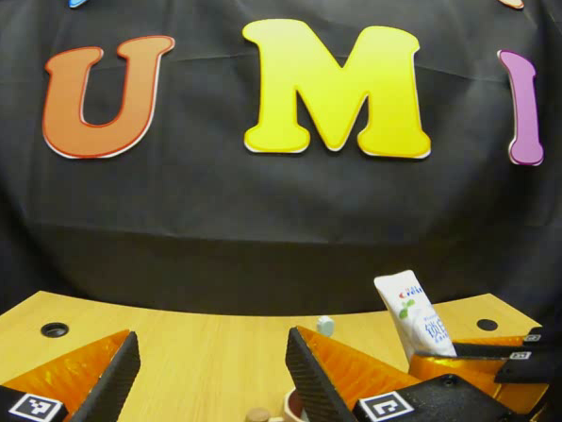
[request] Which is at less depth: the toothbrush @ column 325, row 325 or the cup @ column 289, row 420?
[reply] The cup.
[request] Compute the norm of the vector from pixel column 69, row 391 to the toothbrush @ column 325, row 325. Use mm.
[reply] 232 millimetres.
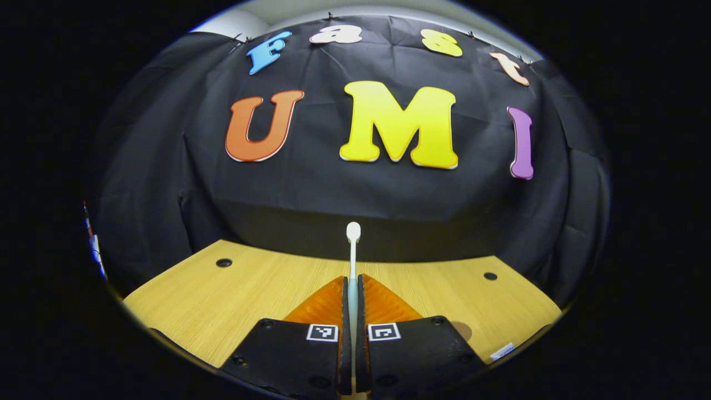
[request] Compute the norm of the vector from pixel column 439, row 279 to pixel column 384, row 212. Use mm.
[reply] 267 millimetres.
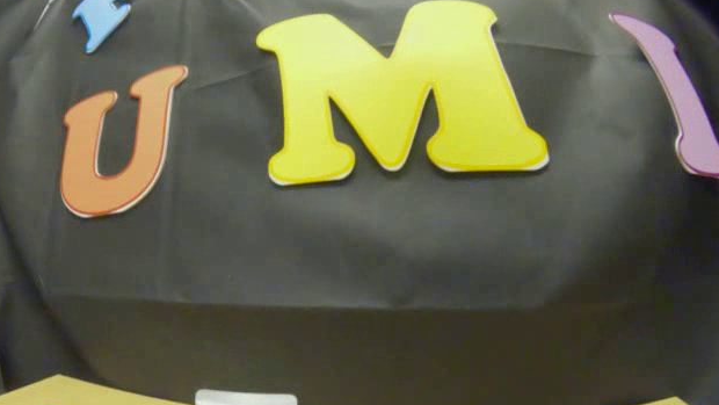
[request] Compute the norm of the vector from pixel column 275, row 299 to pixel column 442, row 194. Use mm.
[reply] 252 millimetres.
